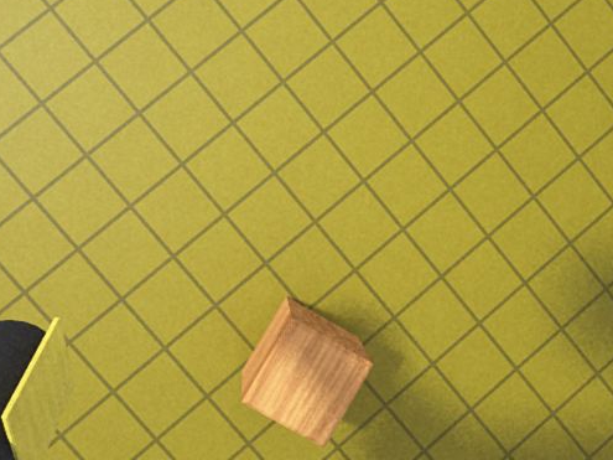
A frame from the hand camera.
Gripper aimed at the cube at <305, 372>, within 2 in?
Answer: no
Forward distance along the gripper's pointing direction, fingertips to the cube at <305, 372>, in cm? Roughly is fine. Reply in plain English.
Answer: The forward distance from the fingertips along the gripper's pointing direction to the cube at <305, 372> is 7 cm.
